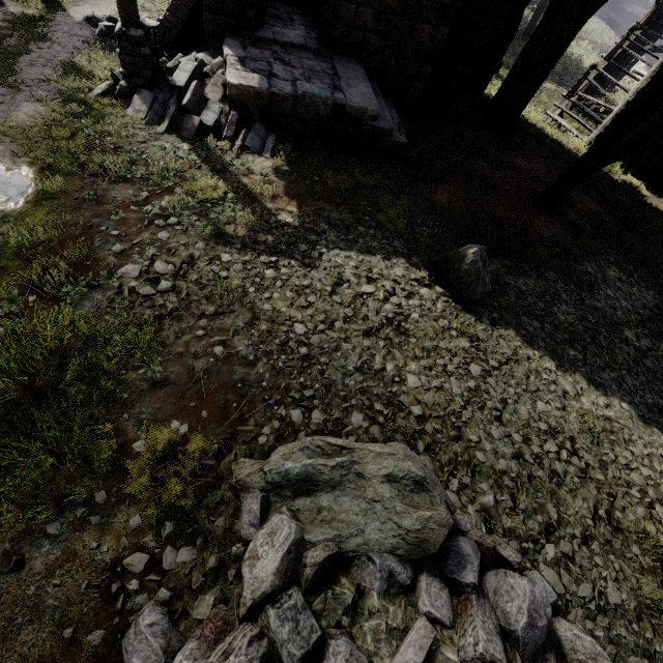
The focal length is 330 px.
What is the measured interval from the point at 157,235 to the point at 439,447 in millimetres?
5281

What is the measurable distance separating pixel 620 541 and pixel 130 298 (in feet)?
24.1

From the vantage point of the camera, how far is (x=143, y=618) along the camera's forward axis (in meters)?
2.70

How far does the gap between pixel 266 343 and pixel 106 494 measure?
2356 mm

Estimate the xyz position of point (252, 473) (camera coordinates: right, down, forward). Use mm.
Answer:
(-836, 1503, 3498)

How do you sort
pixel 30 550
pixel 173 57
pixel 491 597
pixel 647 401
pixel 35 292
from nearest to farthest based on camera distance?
pixel 30 550 → pixel 491 597 → pixel 35 292 → pixel 647 401 → pixel 173 57

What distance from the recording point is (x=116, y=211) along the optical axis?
209 inches

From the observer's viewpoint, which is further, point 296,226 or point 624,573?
point 296,226

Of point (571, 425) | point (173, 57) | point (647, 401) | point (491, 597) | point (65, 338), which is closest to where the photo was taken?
point (491, 597)

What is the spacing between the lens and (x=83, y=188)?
551 cm

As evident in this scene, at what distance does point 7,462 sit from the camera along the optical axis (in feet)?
9.76

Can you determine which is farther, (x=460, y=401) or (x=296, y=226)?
(x=296, y=226)

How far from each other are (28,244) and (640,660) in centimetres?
903

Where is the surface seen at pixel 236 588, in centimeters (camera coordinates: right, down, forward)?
(-83, 225, 290)

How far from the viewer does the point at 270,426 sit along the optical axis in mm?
3998

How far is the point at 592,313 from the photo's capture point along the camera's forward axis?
24.0 feet

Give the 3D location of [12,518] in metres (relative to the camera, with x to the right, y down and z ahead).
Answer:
(-2.87, 1.68, 2.98)

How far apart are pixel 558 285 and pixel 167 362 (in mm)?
8122

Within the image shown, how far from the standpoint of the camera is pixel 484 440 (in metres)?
4.69

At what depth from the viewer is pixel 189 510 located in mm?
3326

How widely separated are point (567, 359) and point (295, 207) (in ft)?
19.4

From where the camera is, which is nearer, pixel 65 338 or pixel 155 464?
pixel 155 464

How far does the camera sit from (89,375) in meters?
3.80
